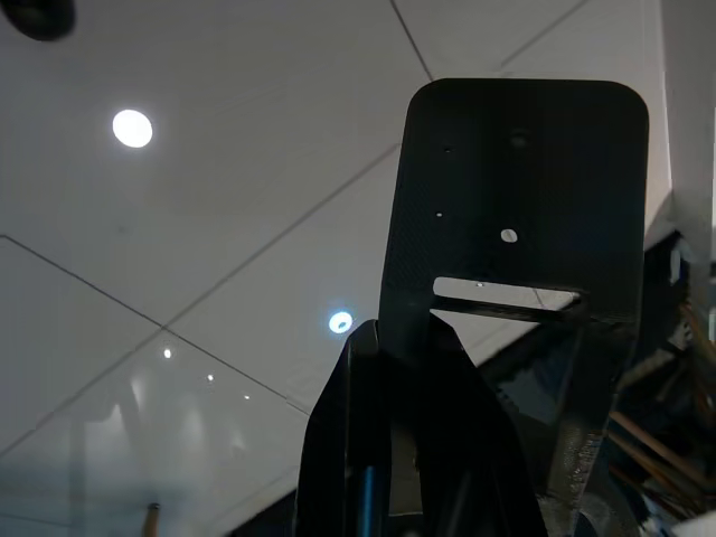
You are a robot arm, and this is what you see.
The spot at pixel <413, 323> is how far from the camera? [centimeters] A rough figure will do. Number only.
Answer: 9
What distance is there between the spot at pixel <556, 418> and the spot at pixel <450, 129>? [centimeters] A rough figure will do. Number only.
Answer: 6
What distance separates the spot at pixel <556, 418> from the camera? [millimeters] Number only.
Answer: 94
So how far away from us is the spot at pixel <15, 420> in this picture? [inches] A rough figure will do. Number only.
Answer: 32
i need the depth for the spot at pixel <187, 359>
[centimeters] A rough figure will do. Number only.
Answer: 86
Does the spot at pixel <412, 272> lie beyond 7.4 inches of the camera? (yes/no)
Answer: No
